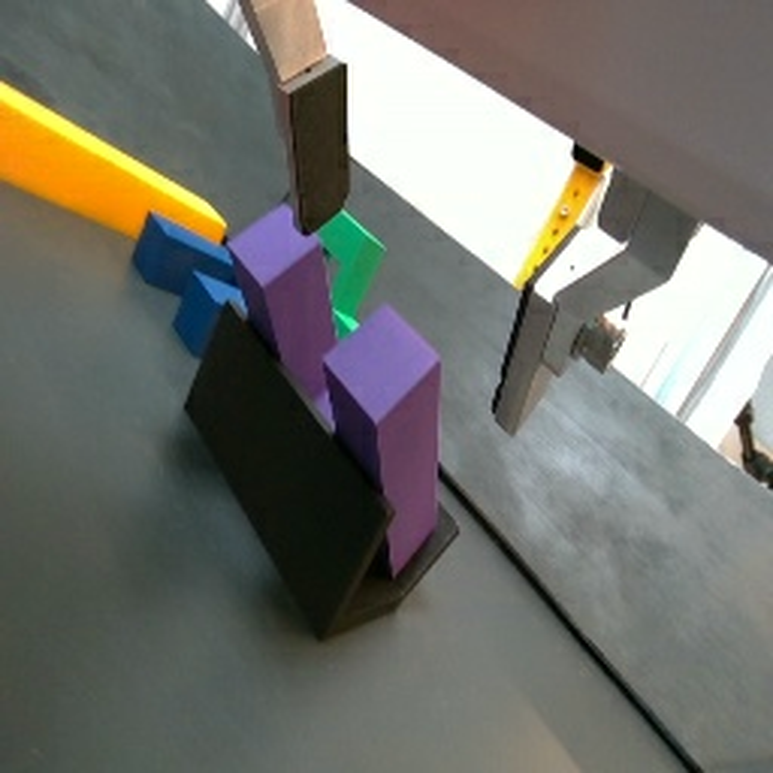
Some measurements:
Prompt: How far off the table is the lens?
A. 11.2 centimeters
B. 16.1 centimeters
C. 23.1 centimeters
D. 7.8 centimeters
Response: A

